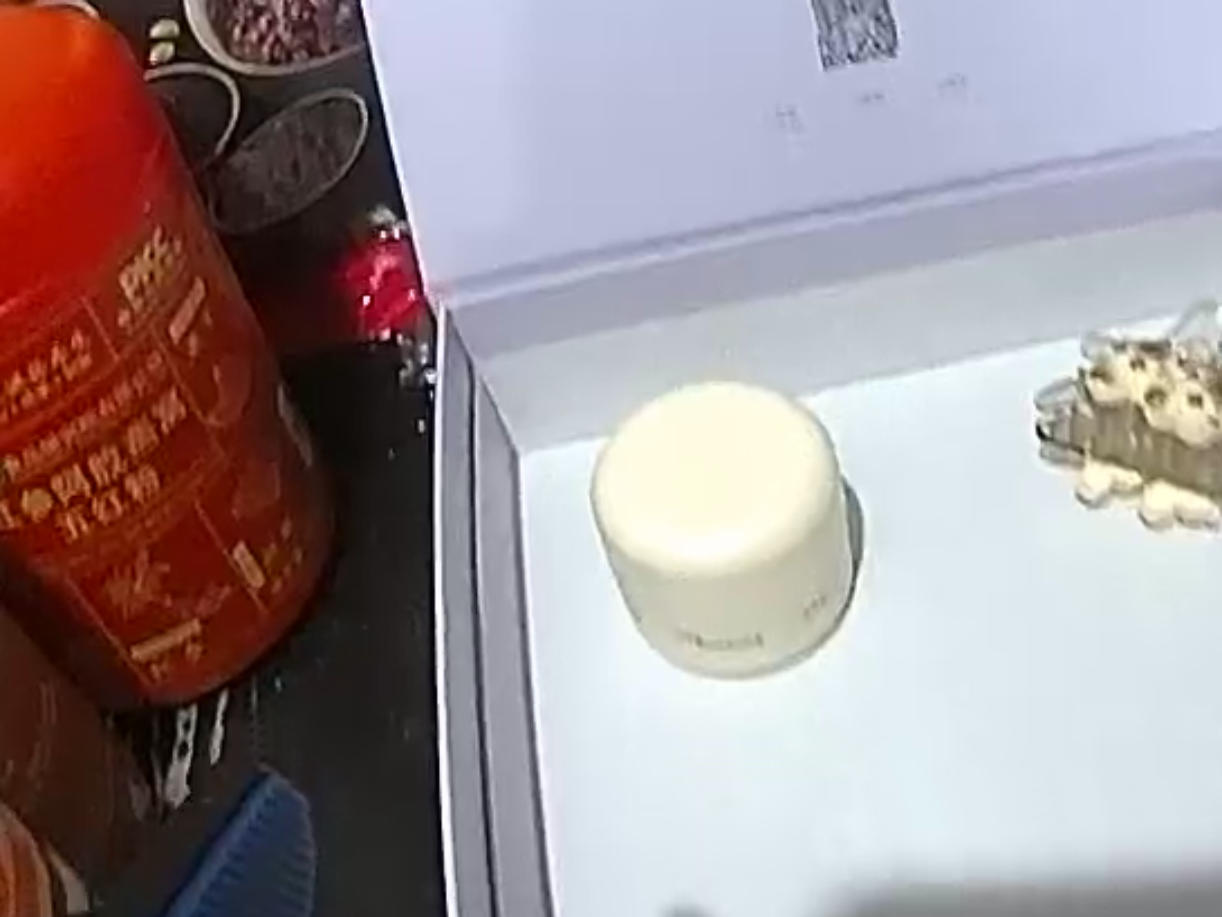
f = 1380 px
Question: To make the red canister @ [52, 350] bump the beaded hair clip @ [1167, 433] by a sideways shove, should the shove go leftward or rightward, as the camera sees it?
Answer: rightward

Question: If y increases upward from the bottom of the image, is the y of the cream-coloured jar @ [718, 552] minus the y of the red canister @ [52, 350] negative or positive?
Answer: negative

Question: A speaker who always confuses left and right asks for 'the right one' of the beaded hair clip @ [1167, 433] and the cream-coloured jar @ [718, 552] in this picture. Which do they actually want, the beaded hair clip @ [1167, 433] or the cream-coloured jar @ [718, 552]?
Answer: the cream-coloured jar

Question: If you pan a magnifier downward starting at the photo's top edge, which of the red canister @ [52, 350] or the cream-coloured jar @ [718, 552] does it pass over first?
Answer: the red canister

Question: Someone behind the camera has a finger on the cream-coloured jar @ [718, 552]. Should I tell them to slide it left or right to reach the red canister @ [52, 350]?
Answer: left

